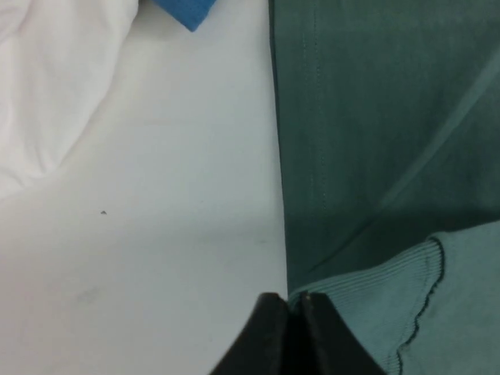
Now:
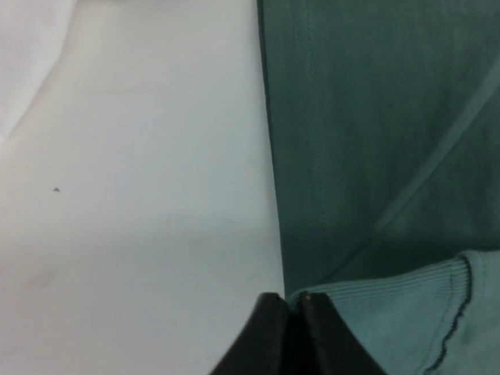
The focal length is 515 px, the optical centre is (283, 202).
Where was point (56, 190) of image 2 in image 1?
[103, 212]
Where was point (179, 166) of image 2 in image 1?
[217, 187]
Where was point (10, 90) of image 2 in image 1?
[63, 120]
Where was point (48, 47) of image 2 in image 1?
[98, 81]
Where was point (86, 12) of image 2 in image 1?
[131, 49]
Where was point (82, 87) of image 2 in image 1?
[127, 117]
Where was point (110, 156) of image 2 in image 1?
[153, 179]
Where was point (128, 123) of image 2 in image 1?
[169, 149]
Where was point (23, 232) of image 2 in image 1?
[72, 250]
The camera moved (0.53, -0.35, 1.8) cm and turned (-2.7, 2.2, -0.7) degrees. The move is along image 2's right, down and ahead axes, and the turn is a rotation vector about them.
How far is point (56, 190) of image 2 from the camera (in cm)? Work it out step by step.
In image 1: (103, 212)
Lens distortion: small
Without the rotation = (103, 212) rotated by (2.7, -2.2, 0.7) degrees = (80, 185)
Parallax in x = 80 - 56 = 24 px
Pixels from centre = 80 - 283 = -203 px
Depth = (focal length * move right - pixels from centre * move ahead) / parallax = (515 * 0.53 - (-203) * 1.8) / 24 = (272.95 - (-365.4)) / 24 = 638.35 / 24 = 26.6 cm
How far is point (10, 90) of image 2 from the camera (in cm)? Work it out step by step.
In image 1: (63, 120)
Lens distortion: small
Without the rotation = (63, 120) rotated by (2.7, -2.2, 0.7) degrees = (38, 90)
Parallax in x = 38 - 10 = 28 px
Pixels from centre = 38 - 283 = -245 px
Depth = (focal length * move right - pixels from centre * move ahead) / parallax = (515 * 0.53 - (-245) * 1.8) / 28 = (272.95 - (-441)) / 28 = 713.95 / 28 = 25.5 cm
